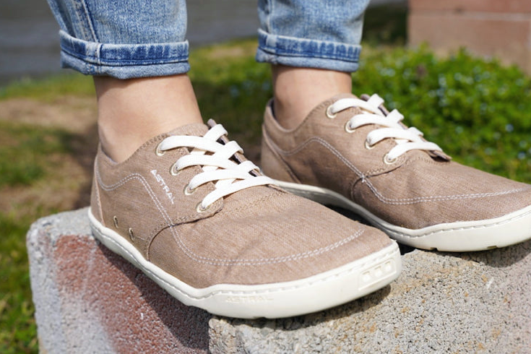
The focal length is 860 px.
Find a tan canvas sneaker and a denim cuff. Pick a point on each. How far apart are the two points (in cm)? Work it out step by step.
Tan canvas sneaker: pixel (232, 230), depth ≈ 70.4 cm
Denim cuff: pixel (124, 58), depth ≈ 74.6 cm
Gap in the image plane ≈ 17.4 cm
Depth gap = 74.6 − 70.4 = 4.2 cm
Total distance = √(gap in the image plane² + depth gap²) = √(17.4² + 4.2²) = 17.9 cm
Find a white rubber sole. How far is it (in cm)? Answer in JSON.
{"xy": [269, 293], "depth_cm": 65.4}
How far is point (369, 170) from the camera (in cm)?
80.4
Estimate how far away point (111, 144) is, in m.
0.80
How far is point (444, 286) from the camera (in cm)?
75.4
